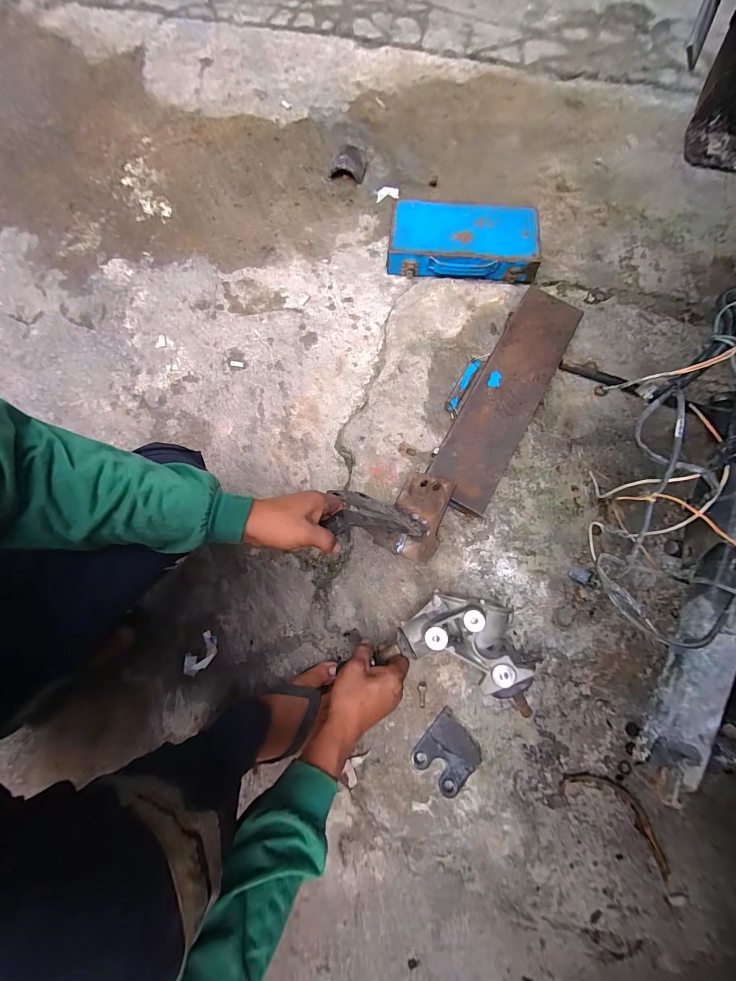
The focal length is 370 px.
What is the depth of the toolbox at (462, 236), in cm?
78.8
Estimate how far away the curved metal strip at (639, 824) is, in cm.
53.0
